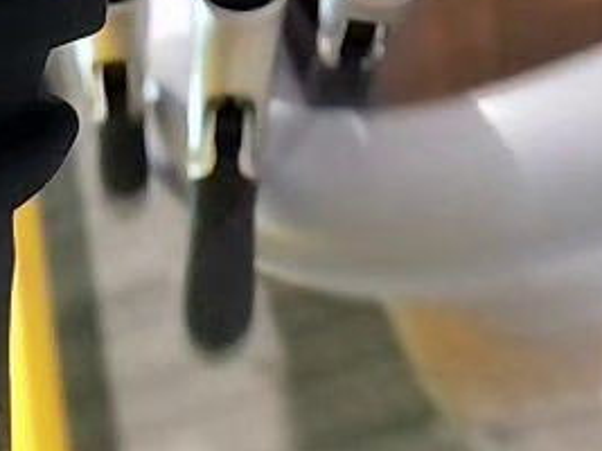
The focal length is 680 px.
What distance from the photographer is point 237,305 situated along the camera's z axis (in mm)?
156

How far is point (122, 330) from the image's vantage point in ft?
2.148

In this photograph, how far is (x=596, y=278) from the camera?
0.257 m

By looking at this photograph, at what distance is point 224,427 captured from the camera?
605 mm

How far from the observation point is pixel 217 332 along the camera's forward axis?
0.156 m

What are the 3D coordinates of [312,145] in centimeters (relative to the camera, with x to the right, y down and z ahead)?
(0.3, -2.3, 19.6)

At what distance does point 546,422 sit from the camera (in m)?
0.566

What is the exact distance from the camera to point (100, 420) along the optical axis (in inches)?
24.70

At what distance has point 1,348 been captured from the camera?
0.072 meters

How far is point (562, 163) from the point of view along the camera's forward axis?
0.221 m
